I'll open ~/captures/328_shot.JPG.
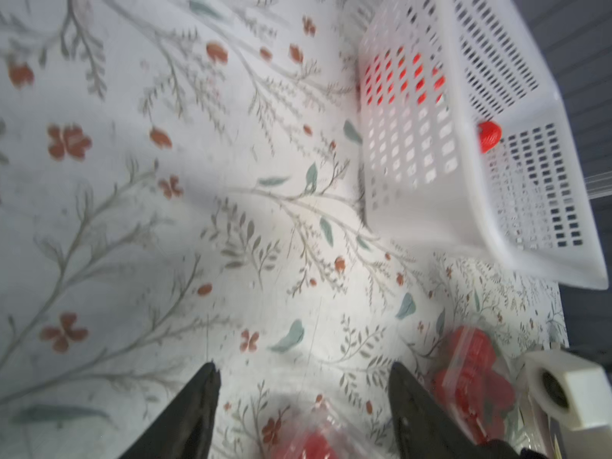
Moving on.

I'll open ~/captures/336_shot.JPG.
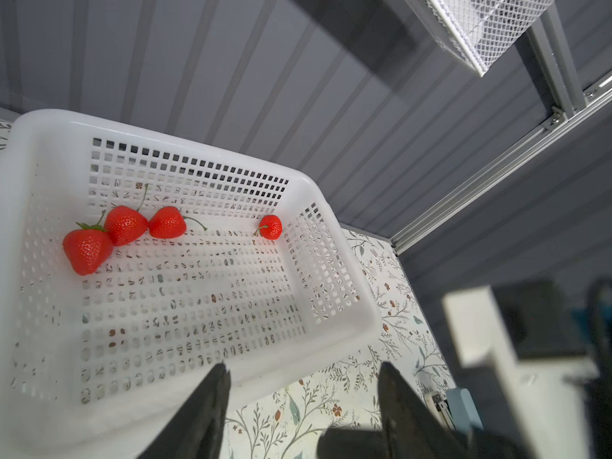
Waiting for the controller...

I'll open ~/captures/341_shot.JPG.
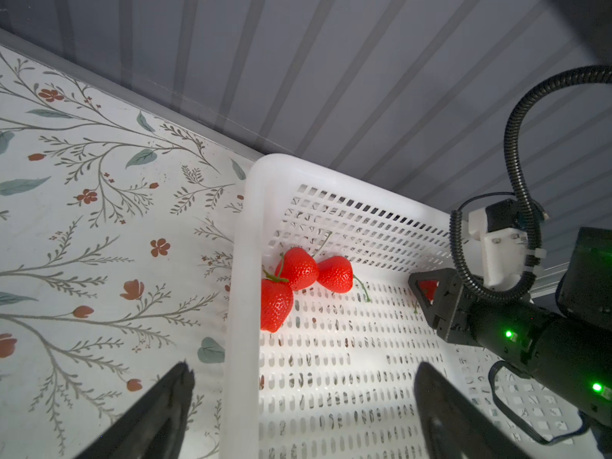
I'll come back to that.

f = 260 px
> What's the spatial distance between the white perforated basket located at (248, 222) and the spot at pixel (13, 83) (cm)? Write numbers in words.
Twenty-six centimetres.
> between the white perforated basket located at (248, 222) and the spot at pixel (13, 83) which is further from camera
The spot at pixel (13, 83).
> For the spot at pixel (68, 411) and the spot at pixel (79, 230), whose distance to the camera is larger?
The spot at pixel (79, 230).
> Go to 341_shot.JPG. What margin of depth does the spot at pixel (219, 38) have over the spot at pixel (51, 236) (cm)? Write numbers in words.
Seven centimetres.
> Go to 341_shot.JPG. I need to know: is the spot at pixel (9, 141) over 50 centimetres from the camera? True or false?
False.
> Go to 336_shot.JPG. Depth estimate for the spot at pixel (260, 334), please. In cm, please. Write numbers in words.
Thirty-four centimetres.
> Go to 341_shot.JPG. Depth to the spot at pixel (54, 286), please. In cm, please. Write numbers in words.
Eighteen centimetres.
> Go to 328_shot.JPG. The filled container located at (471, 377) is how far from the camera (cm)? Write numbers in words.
Twenty-two centimetres.
